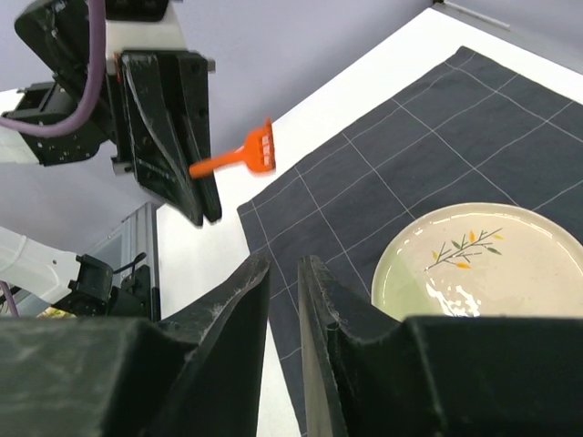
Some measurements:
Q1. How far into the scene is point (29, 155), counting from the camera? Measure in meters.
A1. Roughly 0.341 m from the viewpoint.

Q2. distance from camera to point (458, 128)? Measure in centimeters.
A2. Roughly 48.5 cm from the viewpoint.

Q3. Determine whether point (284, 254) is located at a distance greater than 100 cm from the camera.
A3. No

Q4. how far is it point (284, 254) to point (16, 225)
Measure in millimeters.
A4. About 652 mm.

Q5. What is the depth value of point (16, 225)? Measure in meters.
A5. About 0.786 m.

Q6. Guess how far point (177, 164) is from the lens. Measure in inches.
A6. Roughly 9.7 in.

